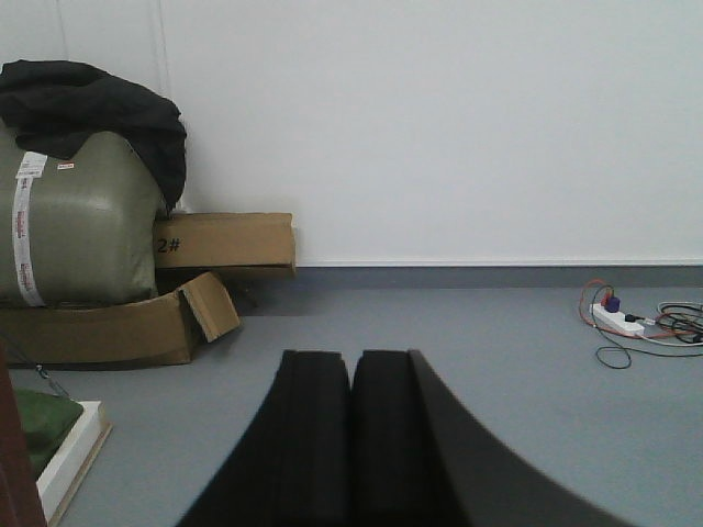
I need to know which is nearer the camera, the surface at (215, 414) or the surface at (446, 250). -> The surface at (215, 414) is nearer.
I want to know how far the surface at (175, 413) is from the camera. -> It's about 5.0 feet away.
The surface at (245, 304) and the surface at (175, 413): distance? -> Around 2.2 feet.
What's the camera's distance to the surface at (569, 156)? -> It's roughly 6.8 feet from the lens.
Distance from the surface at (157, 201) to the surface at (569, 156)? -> Estimated: 5.0 feet.
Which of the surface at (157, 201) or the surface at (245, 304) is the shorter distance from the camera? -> The surface at (157, 201), I think.
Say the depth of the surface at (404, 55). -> The surface at (404, 55) sits about 6.4 feet away.
